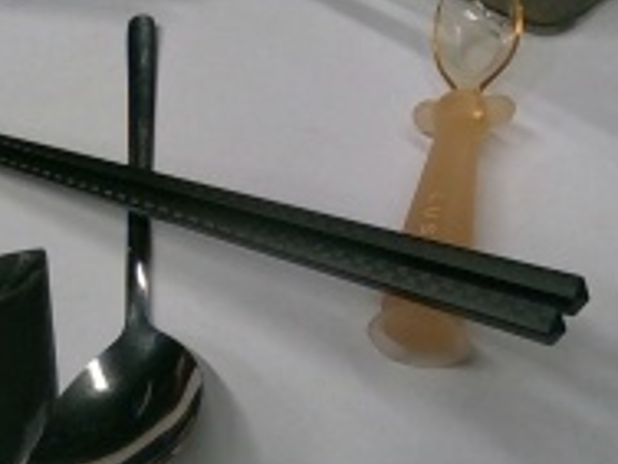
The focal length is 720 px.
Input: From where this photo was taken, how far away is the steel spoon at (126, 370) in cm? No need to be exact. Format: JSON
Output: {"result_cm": 15}
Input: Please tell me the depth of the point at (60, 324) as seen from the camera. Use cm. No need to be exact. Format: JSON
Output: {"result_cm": 18}
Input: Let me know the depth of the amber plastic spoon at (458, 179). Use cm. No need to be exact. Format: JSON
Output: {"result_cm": 17}
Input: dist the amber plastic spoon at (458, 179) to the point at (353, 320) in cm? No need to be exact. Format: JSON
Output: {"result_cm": 4}
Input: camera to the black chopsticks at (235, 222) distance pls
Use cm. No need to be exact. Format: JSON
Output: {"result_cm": 16}
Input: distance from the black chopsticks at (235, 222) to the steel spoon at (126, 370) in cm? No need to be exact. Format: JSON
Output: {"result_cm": 4}
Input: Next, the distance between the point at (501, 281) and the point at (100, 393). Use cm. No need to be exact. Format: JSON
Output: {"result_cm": 8}
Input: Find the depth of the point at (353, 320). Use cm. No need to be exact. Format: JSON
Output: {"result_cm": 16}
